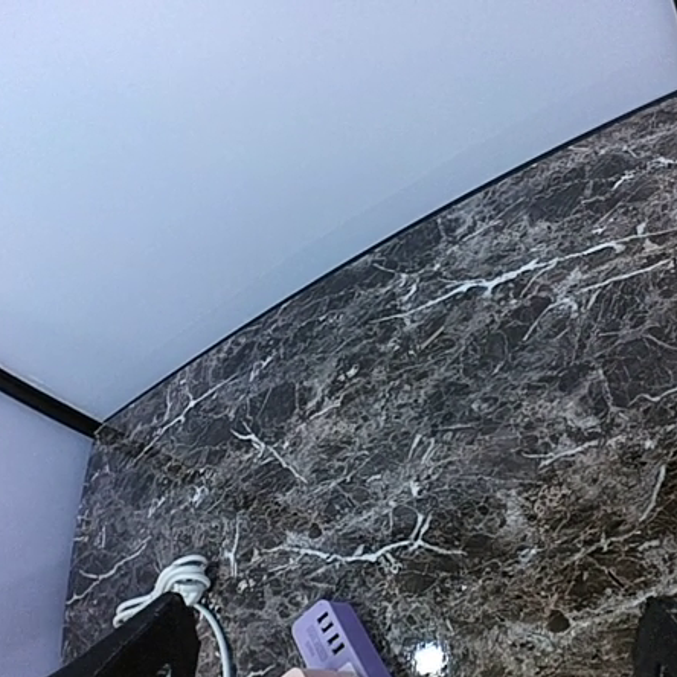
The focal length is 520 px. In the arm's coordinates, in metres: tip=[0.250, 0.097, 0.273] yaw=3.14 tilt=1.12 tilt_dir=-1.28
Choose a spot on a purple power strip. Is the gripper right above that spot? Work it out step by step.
Purple power strip: pixel (330, 633)
Going straight down, the gripper lands at: (637, 646)
Offset right in the picture ≈ -0.230 m
Offset up in the picture ≈ 0.026 m
Picture right, in the arm's axes = (cos(yaw), sin(yaw)) = (cos(3.14), sin(3.14)) = (-1.000, 0.002)
Picture up, in the arm's axes = (-sin(yaw), cos(yaw)) = (-0.002, -1.000)
Move = offset right × picture right + offset up × picture up = -0.230 × (-1.000, 0.002) + 0.026 × (-0.002, -1.000) = (0.230, -0.026) m
Target = tip + move = (0.250, 0.097) + (0.230, -0.026) = (0.480, 0.071) m
Length of the move = √(0.230² + (-0.026)²) = 0.231 m
Lined up (within 0.02 m)? 0.231 ≥ 0.02, so no
